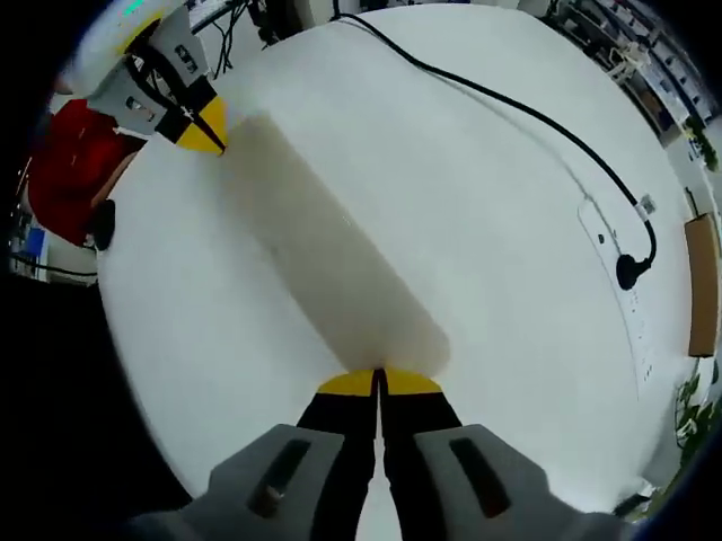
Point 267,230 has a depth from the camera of 17 cm.
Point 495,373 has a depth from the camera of 14 cm.
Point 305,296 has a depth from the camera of 16 cm.
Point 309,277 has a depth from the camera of 16 cm.
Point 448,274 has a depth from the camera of 16 cm.
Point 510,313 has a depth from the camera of 15 cm.
